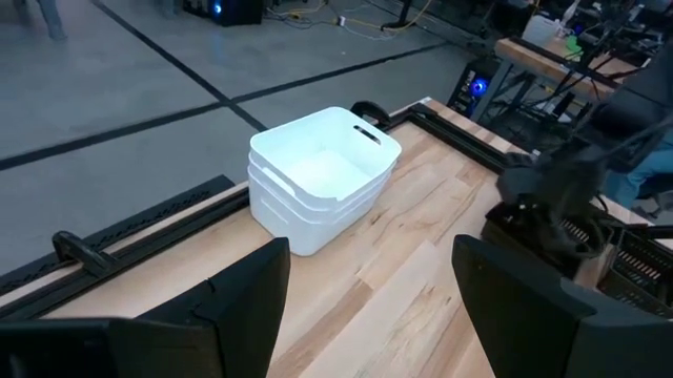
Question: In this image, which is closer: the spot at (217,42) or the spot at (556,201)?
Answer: The spot at (556,201).

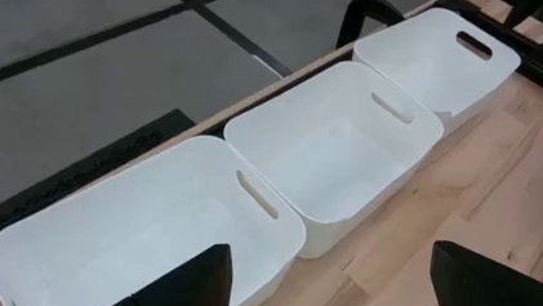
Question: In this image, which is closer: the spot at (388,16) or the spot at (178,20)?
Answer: The spot at (388,16).

